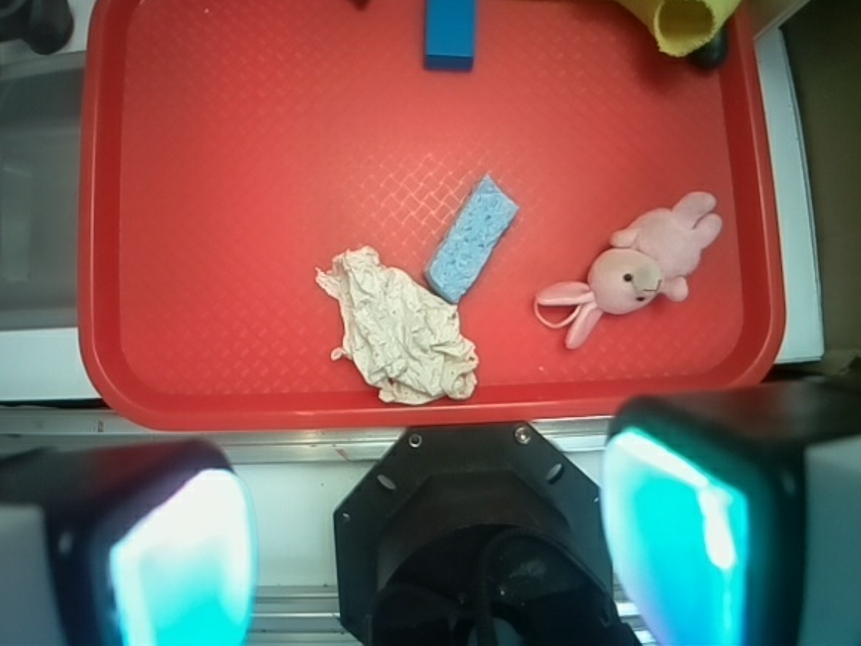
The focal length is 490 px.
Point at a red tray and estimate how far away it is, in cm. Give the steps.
Position in the image: (248, 155)
Opposite edges: (82, 181), (771, 181)
Size in the image = 771 - 82 = 689 px
Real size: about 41.4 cm
Depth = focal length * real size / size in the image = 490 * 41.4 / 689 = 29.4 cm
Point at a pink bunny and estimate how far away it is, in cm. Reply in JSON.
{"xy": [642, 272], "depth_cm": 26.4}
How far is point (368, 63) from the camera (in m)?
0.30
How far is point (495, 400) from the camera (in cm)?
27.8
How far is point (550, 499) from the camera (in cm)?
26.6
